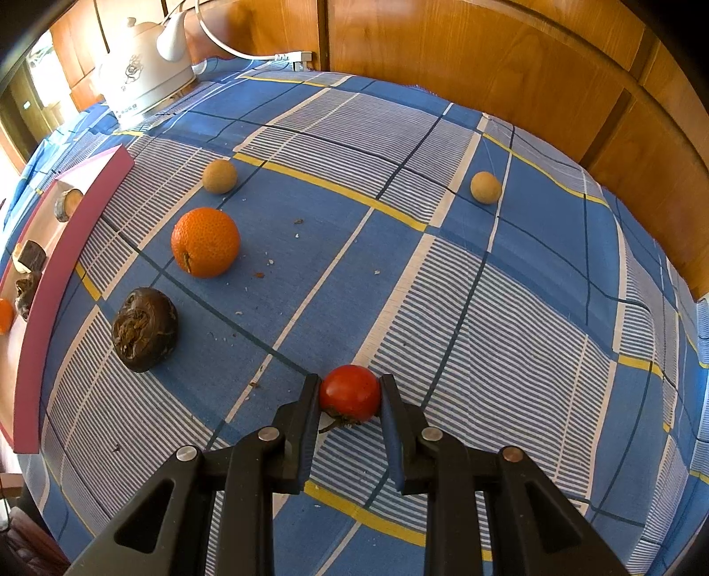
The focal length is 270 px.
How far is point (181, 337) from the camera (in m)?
0.131
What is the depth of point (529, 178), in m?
0.189
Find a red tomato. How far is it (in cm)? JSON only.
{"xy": [350, 395], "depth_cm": 10.5}
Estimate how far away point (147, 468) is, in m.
0.100
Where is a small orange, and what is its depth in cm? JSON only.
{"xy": [205, 240], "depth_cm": 12.1}
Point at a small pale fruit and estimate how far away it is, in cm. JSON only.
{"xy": [486, 188], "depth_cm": 16.1}
